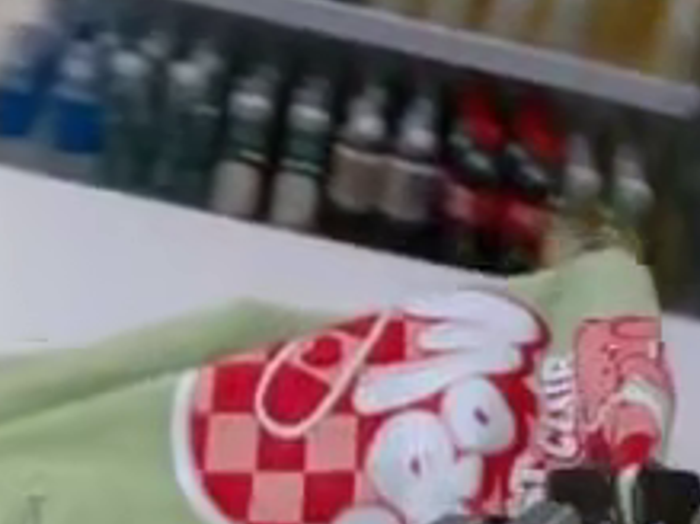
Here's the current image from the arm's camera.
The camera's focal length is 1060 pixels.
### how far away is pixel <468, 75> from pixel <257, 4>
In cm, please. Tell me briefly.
36 centimeters or so.

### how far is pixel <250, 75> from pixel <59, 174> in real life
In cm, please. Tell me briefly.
Roughly 27 centimeters.

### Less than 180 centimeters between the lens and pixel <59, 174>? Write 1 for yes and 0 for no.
1

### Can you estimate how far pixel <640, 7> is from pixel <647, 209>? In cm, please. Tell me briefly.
Looks like 27 centimeters.

